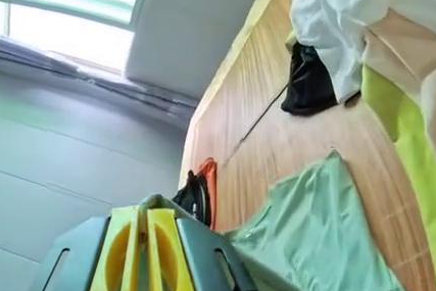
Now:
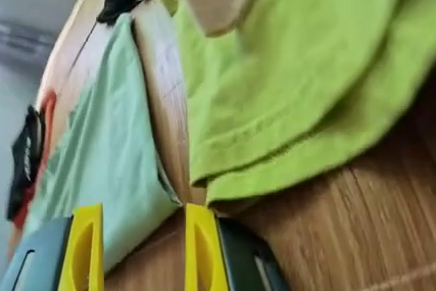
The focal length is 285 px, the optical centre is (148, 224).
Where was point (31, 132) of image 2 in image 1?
[196, 197]
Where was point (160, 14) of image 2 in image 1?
[372, 128]
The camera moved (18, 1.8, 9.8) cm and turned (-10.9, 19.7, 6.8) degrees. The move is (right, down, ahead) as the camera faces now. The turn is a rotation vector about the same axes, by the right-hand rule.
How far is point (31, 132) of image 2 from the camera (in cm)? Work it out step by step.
Same point in image 1: (196, 197)
Lens distortion: too large to triangulate
Depth by eye ≈ 88.7 cm
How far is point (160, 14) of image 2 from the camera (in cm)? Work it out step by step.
Same point in image 1: (372, 128)
Lens distortion: too large to triangulate
Depth by eye ≈ 32.1 cm
